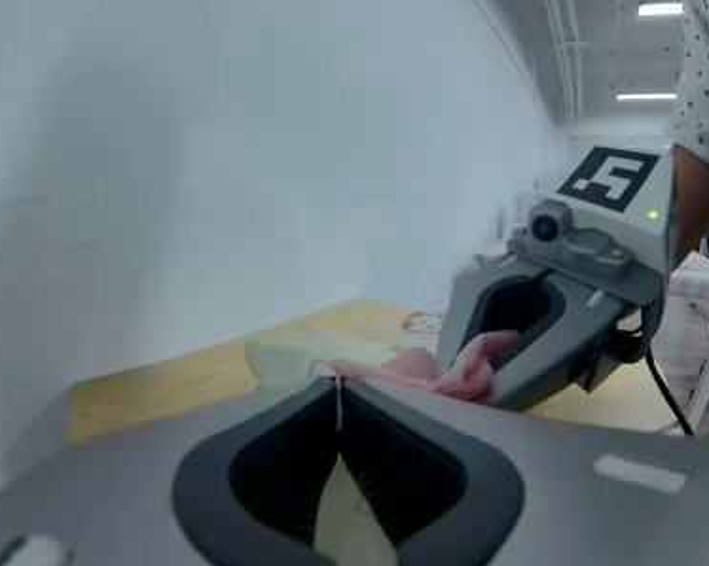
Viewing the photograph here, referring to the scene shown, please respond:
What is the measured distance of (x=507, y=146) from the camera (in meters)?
1.54

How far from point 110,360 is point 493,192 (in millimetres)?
1642

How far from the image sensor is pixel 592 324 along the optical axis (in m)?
0.12

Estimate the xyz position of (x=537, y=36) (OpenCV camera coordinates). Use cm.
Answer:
(198.0, -245.9, 203.4)

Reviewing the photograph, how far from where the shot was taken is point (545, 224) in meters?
0.16

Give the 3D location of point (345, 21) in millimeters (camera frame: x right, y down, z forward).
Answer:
(-11, -601, 496)

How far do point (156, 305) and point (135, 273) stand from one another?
2.28 inches

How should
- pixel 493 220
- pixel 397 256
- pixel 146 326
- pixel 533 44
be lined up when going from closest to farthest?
pixel 146 326, pixel 397 256, pixel 493 220, pixel 533 44

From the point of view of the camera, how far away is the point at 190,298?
407 mm

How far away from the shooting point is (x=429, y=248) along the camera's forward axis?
93.9 centimetres

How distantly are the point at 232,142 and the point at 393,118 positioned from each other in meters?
0.47

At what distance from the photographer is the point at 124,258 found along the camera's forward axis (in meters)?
0.32

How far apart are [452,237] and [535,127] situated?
2303 millimetres

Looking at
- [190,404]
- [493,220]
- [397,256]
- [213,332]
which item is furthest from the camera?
[493,220]

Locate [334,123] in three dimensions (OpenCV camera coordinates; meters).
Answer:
(-0.040, -0.334, 0.540)

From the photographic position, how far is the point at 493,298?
17.1 cm

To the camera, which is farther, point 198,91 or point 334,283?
point 334,283

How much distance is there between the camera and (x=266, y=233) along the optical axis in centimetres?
48.3

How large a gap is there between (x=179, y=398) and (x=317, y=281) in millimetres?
349

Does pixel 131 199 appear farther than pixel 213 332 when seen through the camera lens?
No

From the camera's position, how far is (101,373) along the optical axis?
1.063 feet

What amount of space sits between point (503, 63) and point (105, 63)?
2.14 metres

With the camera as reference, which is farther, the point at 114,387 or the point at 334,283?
the point at 334,283
